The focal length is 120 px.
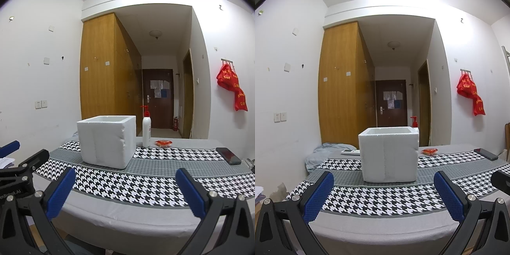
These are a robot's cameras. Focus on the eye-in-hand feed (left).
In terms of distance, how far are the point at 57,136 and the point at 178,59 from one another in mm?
3651

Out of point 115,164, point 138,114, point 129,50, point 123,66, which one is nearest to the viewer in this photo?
point 115,164

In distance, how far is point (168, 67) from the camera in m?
3.50

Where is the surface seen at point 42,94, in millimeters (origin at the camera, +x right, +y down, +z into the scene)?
(-938, -384, 1058)

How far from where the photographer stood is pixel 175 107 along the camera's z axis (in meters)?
3.73

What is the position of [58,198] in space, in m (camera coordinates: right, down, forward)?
(-0.051, 0.052, 0.067)

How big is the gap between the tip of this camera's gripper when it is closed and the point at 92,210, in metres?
0.18

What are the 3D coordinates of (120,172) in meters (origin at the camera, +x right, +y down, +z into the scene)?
(-0.024, 0.146, 0.371)

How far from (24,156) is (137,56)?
3.41 m

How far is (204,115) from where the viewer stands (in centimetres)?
140.7

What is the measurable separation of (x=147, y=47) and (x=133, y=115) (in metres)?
2.11

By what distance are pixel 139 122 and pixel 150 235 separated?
3.33 meters

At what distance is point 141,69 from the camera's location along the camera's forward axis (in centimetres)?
367.7

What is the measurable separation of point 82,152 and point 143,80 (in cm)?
386.5

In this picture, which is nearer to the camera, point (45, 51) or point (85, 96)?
point (45, 51)

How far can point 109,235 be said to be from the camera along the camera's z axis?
178 millimetres

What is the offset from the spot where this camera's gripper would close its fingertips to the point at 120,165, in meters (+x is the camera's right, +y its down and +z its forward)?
(-0.023, 0.082, 0.255)

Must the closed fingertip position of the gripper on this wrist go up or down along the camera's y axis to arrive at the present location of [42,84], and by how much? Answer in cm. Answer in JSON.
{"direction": "up", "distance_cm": 53.5}

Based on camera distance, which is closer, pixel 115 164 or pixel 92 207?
pixel 92 207

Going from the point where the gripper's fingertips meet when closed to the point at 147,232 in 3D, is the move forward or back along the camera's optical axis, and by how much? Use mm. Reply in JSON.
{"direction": "forward", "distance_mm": 32}

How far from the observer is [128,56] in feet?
7.00

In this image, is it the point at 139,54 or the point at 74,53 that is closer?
the point at 74,53

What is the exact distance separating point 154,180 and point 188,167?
0.14 metres

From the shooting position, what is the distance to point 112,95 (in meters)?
1.61

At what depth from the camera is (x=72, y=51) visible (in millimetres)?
1390

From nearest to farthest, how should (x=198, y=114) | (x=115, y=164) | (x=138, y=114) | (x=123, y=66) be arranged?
1. (x=115, y=164)
2. (x=198, y=114)
3. (x=123, y=66)
4. (x=138, y=114)

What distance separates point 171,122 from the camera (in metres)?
3.88
